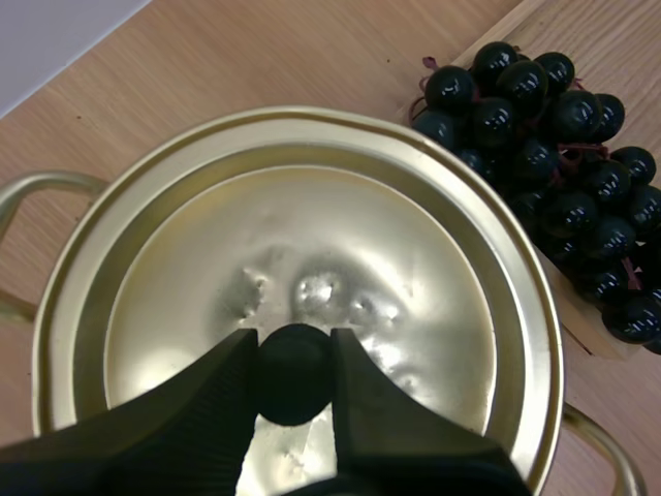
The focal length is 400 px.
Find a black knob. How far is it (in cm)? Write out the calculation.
Location: (294, 358)
Edges: (293, 324), (293, 426)
Size in the image = 426 - 324 = 102 px
True size ~ 2.9 cm
Depth = focal length * true size / size in the image = 400 * 2.9 / 102 = 11.4 cm
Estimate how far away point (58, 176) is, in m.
0.13
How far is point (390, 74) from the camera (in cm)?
22.5
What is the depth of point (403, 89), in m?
0.22
